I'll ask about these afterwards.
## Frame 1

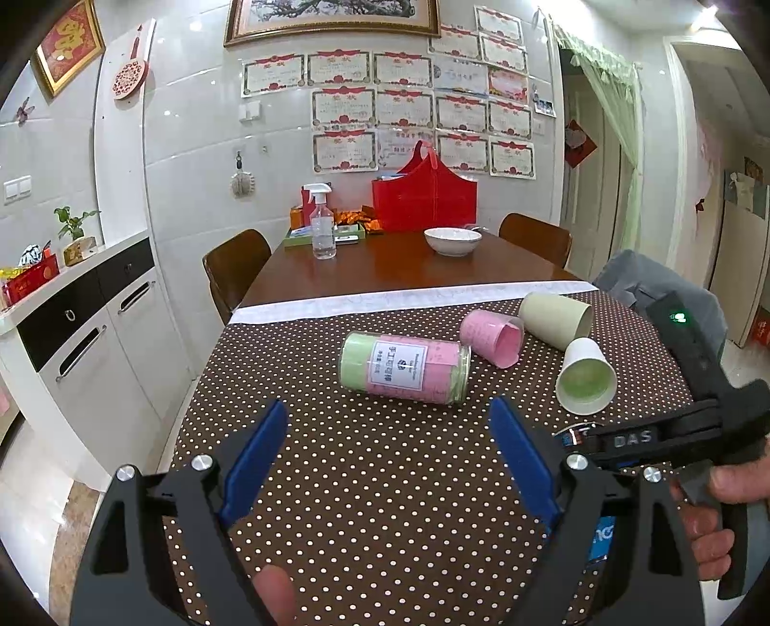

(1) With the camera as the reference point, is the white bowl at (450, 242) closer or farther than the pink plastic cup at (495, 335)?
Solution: farther
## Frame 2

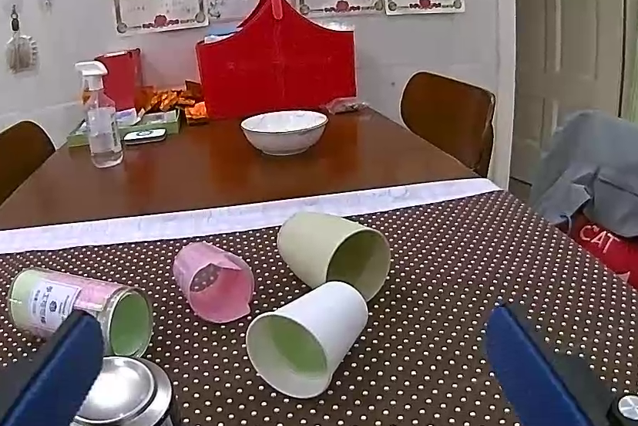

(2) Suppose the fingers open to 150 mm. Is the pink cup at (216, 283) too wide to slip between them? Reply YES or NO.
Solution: NO
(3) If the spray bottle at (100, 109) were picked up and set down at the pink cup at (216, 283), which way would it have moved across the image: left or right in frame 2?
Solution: right
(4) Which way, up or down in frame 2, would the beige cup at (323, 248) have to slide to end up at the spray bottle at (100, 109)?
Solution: up
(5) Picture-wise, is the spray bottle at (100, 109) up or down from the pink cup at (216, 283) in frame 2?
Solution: up
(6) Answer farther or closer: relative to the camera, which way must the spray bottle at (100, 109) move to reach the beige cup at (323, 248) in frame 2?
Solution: closer
